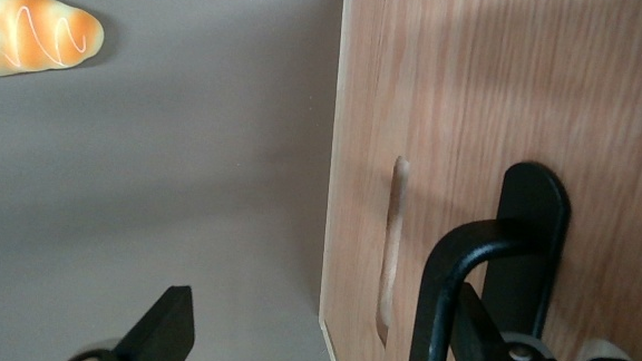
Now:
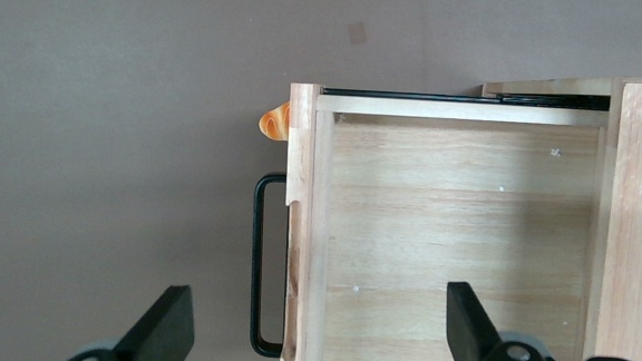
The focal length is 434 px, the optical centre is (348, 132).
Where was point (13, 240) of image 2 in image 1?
out of view
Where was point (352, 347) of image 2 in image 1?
out of view
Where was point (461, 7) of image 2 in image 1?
out of view
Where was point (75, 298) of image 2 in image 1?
out of view
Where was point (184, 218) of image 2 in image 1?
out of view
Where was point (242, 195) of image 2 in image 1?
out of view
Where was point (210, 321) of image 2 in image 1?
out of view
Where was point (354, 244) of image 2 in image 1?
out of view
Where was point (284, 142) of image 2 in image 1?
out of view
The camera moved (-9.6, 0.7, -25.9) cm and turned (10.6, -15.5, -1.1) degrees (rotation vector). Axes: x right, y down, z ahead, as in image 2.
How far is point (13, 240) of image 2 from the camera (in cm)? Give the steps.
Same point in image 1: out of view, so can't triangulate
Depth by eye ~ 64.6 cm
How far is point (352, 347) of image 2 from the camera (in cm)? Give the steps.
Same point in image 1: out of view, so can't triangulate
Depth by eye ~ 44.0 cm
